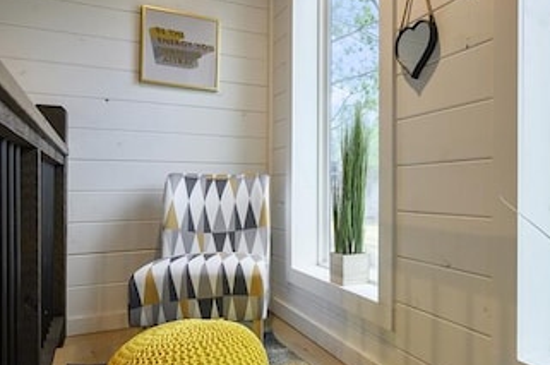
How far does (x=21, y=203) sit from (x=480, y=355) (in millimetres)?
1366

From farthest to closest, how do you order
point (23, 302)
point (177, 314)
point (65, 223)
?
point (65, 223) > point (177, 314) > point (23, 302)

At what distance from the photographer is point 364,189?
216cm

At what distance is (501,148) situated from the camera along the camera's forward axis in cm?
126

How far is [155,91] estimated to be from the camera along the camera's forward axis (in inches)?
117

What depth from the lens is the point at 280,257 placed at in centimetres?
293

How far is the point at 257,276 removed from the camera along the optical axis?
2177 millimetres

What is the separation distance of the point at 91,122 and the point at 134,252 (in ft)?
2.42

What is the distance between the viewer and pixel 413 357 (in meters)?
1.62

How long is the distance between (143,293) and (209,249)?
0.59 m

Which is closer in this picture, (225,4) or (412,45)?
(412,45)

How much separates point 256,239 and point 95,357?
91 centimetres

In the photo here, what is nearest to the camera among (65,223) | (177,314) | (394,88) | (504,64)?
(504,64)

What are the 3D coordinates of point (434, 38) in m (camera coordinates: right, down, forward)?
(0.51, -0.45, 1.56)

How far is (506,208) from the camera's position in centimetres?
125

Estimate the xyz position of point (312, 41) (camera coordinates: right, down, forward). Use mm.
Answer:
(227, -786, 2865)

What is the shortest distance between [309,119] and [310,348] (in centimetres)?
124

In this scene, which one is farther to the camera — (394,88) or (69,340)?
(69,340)

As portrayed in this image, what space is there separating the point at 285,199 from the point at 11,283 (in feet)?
5.59

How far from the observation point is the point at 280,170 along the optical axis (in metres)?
2.97

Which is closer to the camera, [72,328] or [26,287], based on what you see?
[26,287]

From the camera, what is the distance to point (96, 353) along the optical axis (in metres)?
2.42

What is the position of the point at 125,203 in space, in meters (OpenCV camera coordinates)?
(-0.80, 0.12, 2.91)
